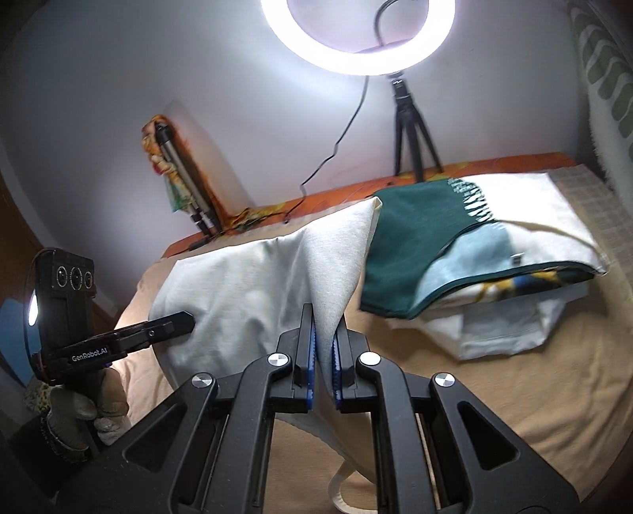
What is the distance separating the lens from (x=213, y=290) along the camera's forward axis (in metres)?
0.169

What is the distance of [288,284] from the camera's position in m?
0.146

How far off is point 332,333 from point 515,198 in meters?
0.275

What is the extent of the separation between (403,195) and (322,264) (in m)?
0.211

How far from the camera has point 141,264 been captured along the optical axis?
0.840 metres

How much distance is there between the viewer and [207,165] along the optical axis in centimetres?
50.5

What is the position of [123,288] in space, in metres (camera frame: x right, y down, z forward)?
(-1.124, 0.228, 1.068)

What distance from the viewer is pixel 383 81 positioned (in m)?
0.339

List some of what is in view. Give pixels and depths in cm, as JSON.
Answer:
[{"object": "white garment", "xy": [257, 292], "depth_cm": 15.5}, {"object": "tripod", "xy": [408, 119], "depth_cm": 32.6}]

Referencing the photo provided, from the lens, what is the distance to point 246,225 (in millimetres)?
534

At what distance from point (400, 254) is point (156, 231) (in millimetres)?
766

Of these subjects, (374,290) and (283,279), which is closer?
(283,279)

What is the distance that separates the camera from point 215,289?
169 millimetres

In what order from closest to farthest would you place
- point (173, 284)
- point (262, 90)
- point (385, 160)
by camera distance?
point (173, 284)
point (262, 90)
point (385, 160)

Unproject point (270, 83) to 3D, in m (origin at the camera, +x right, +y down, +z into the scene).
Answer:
(-0.087, -0.307, 0.366)

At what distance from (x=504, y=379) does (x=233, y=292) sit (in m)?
0.246

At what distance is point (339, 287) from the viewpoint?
4.38 inches

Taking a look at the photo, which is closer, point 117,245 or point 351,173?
point 351,173
